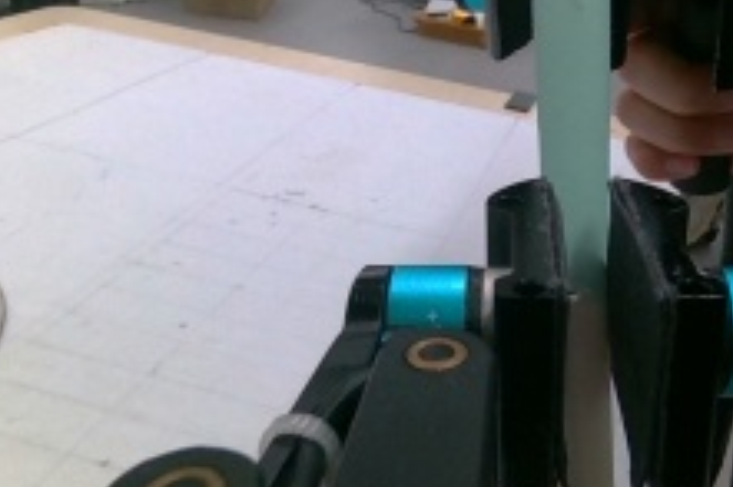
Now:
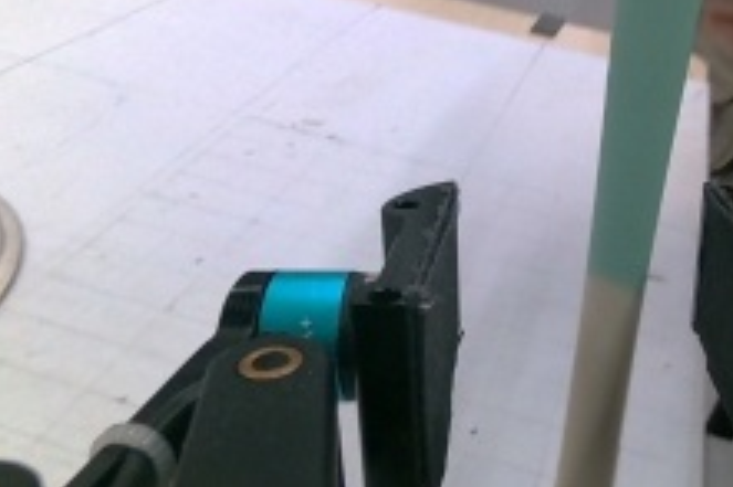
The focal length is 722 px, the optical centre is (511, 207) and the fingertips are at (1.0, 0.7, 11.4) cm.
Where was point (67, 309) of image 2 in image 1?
[49, 375]
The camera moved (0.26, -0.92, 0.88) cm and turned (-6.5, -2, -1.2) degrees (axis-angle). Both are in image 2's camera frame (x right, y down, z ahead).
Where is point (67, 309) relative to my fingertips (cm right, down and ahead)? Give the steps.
In image 1: (49, 375)
Lens distortion: small
With the camera's turn undone = (49, 375) rotated by (6.5, 2, 1.2) degrees = (89, 279)
Disparity in y = 279 - 309 = -30 px
Pixels from centre = 279 - 207 = 72 px
Depth = (focal length · move down - pixels from centre · move ahead) / disparity = (722 · (-0.92) - 72 · 0.88) / (-30) = (-664.24 - 63.36) / (-30) = -727.6 / (-30) = 24.3 cm
Right of the camera = (x - centre x) · depth / focal length = (67 - 511) · 24.3 / 722 = -14.9 cm
Down from the camera = (y - centre y) · depth / focal length = (309 - 207) · 24.3 / 722 = 3.4 cm
Offset = (right, down, depth) - fingertips = (-14.9, 3.4, 24.3) - (1.0, 0.7, 11.4) = (-15.9, 2.7, 12.9) cm
If I closed now, would that point be between the fingertips? no
